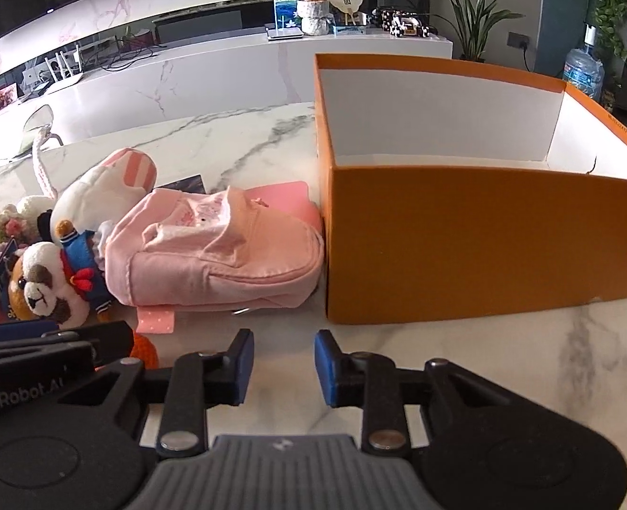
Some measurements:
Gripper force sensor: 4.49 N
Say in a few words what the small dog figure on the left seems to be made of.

Soft plush fabric

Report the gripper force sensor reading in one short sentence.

The gripper force sensor reads 4.49 N.

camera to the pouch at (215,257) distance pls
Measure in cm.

17.1 centimeters.

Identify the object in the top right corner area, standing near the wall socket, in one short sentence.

It is a clear plastic bottle with a blue label.

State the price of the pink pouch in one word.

Unknown

